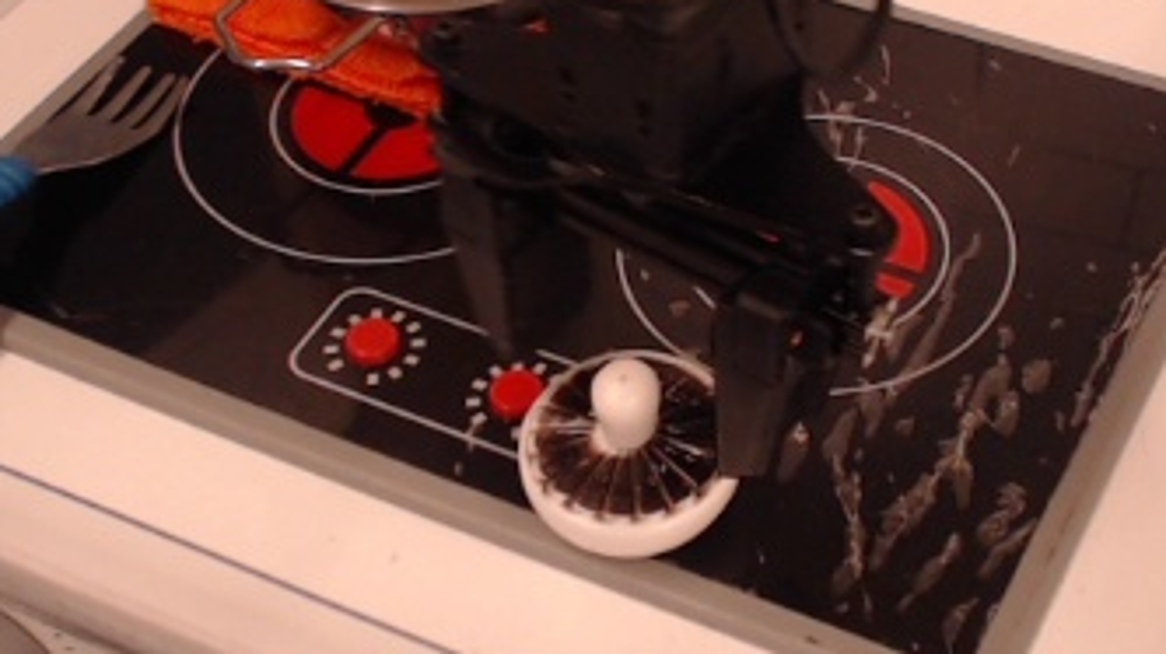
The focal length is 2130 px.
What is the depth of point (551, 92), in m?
0.372
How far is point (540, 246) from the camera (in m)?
0.419
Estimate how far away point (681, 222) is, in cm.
38.8
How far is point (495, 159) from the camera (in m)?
0.401
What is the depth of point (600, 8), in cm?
35.1
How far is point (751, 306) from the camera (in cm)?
37.0
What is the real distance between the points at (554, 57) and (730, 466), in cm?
8.8
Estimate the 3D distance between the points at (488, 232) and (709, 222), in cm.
4.5
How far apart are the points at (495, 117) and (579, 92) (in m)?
0.036
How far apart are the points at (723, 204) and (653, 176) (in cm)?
1.4
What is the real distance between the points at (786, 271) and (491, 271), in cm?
6.8
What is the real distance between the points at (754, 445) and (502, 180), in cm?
6.8
